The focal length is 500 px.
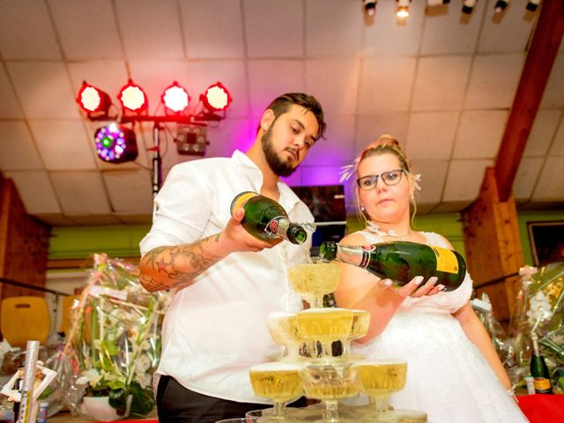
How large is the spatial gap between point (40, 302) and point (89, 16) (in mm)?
2487

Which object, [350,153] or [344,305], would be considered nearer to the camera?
[344,305]

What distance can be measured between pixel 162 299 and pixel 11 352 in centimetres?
81

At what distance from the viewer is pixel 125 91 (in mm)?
4340

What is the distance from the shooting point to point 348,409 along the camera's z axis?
91cm

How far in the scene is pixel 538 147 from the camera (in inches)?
209

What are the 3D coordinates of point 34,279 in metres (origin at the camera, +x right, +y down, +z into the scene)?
(-2.91, 0.80, 5.89)

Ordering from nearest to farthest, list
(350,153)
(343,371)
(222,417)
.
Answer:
(343,371)
(222,417)
(350,153)

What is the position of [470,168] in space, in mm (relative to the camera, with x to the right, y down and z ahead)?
(2041, -464, 5422)

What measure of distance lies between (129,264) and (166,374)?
5.57 feet

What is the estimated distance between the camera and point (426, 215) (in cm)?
623

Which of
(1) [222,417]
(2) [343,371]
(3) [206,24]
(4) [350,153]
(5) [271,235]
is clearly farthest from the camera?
(4) [350,153]

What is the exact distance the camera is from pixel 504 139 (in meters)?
5.11

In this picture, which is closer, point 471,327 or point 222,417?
point 222,417

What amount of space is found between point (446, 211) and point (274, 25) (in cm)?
317

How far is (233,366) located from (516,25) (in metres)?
4.29

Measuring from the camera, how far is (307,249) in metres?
1.56

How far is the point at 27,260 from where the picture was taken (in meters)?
5.72

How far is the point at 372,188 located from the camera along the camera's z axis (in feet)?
5.45

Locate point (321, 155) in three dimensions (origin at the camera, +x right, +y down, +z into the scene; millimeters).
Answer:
(415, -592, 5289)

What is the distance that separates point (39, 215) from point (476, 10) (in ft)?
16.4

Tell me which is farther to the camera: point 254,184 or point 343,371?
point 254,184

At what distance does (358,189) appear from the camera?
1740mm
